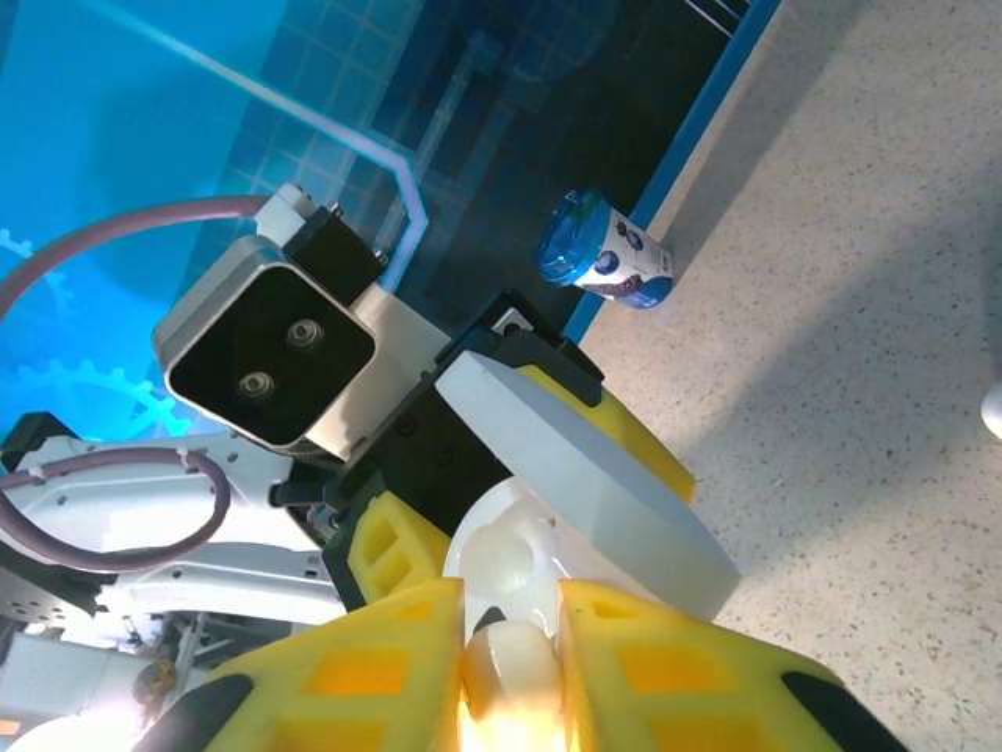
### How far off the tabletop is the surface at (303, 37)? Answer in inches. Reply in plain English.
The surface at (303, 37) is 15.1 inches above the tabletop.

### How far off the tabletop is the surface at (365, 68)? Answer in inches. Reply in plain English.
The surface at (365, 68) is 12.7 inches above the tabletop.

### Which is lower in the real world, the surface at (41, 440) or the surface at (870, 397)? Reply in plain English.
The one that's lower is the surface at (870, 397).

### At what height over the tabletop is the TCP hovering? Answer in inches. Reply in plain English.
The tool tip's height over the tabletop is 10.4 inches.

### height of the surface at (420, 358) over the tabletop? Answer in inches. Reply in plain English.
The surface at (420, 358) is 10.4 inches above the tabletop.

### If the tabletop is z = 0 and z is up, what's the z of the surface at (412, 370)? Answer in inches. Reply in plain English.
Relative to the tabletop, the height of the surface at (412, 370) is 10.5 inches.

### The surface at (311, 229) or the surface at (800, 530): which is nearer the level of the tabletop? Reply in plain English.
Of the surface at (311, 229) and the surface at (800, 530), the surface at (800, 530) is lower.

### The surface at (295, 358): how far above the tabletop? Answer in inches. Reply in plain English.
Measured up from the tabletop, the surface at (295, 358) is at 11.9 inches.

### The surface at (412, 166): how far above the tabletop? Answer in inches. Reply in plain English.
The surface at (412, 166) is 9.4 inches above the tabletop.

